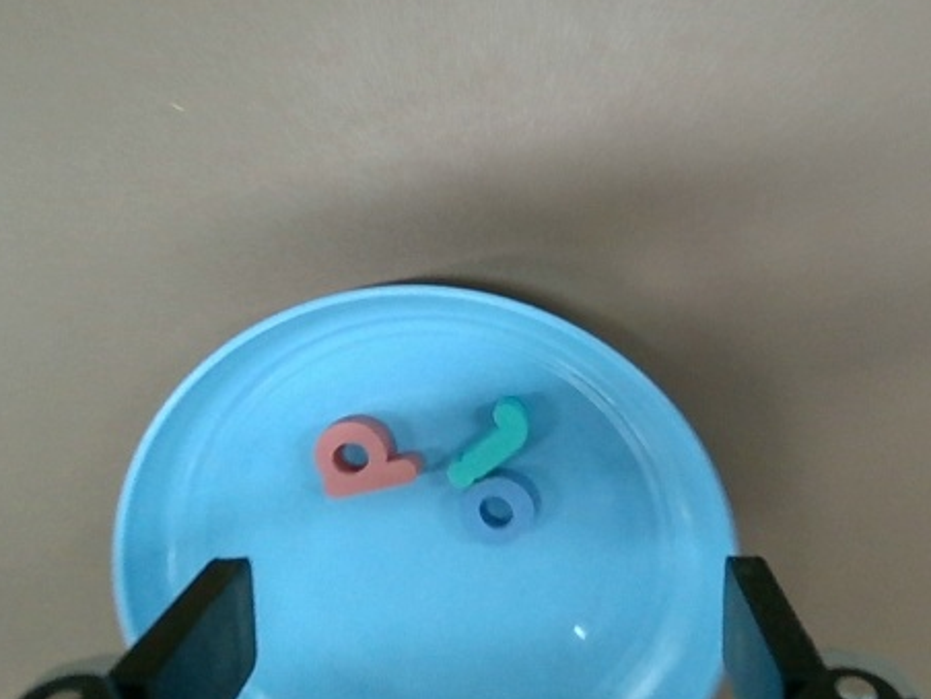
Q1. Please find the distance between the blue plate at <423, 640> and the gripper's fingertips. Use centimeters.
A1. 12.8

